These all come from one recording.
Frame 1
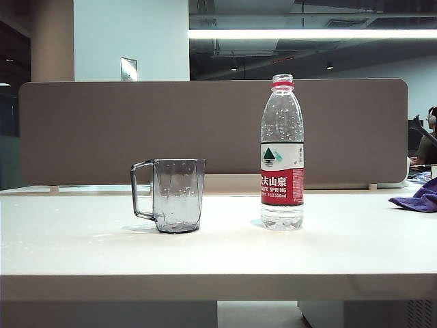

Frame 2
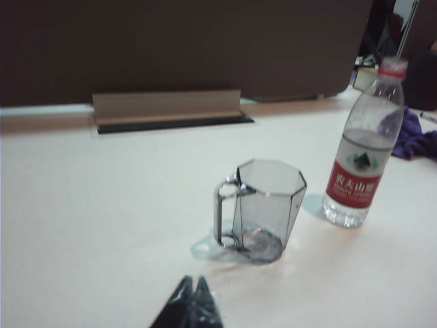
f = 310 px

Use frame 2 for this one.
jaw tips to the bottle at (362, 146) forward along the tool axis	291 mm.
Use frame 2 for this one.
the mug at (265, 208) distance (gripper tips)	243 mm.
